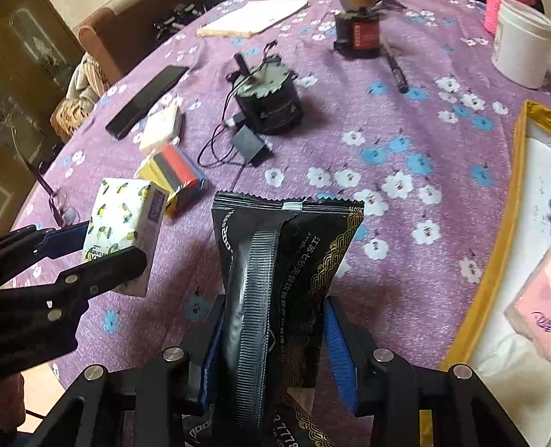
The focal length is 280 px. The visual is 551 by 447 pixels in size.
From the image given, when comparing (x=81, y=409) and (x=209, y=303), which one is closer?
(x=81, y=409)

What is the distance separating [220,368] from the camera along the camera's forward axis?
83mm

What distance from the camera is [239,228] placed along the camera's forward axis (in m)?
0.113

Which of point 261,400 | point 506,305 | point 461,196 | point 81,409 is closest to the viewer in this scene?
point 81,409

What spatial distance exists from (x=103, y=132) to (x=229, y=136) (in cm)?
27.1

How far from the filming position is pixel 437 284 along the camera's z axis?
0.525 ft

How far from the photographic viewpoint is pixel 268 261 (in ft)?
0.316

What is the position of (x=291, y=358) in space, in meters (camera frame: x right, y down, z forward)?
(0.007, 0.056, 0.104)

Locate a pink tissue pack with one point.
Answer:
[547,306]

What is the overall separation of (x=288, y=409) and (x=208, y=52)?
0.520m

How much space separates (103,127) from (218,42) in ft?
0.867

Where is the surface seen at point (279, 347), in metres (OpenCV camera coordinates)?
(0.002, 0.044, 0.091)

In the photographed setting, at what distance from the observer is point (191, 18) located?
3.971 ft

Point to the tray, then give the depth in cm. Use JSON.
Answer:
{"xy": [502, 235], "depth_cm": 13.7}

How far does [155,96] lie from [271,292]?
1.321ft

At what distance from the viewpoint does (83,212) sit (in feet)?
0.979

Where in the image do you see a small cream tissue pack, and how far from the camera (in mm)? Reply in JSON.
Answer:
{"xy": [163, 127], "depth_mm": 298}

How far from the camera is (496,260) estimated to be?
13.0cm

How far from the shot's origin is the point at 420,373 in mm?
71

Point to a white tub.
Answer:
[523,43]

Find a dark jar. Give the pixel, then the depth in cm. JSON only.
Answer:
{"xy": [357, 31], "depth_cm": 26.0}

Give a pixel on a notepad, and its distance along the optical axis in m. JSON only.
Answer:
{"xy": [252, 18], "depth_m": 0.455}

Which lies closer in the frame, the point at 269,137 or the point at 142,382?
the point at 142,382
